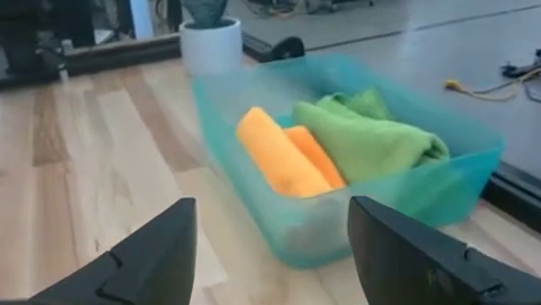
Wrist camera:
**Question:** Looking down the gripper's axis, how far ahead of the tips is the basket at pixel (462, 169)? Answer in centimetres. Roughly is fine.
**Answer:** 17

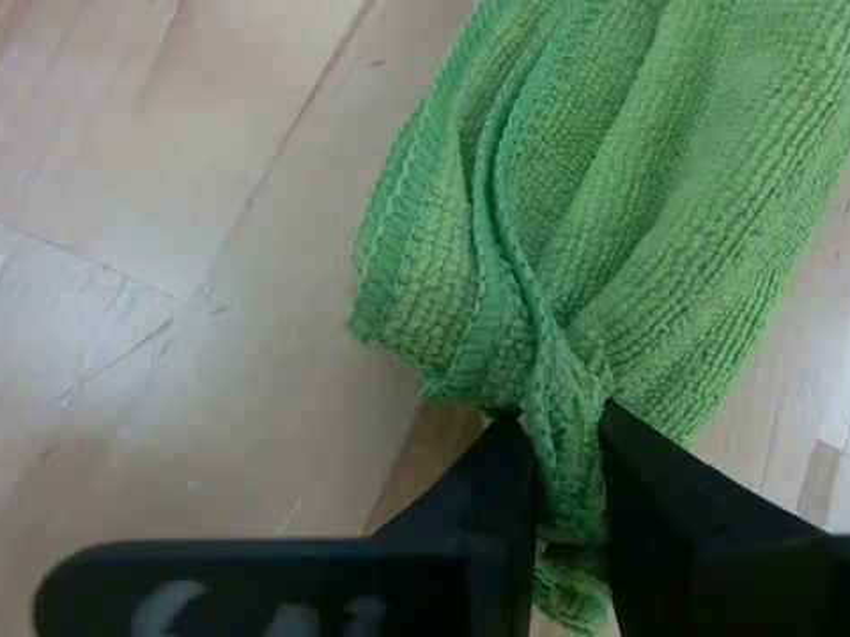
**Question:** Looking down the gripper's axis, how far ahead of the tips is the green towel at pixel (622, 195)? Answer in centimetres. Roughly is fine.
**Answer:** 2

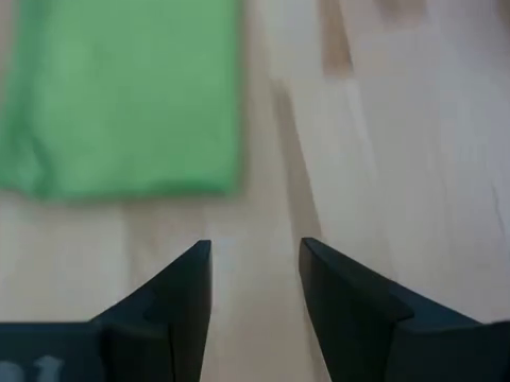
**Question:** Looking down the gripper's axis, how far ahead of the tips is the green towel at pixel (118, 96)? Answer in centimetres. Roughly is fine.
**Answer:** 12

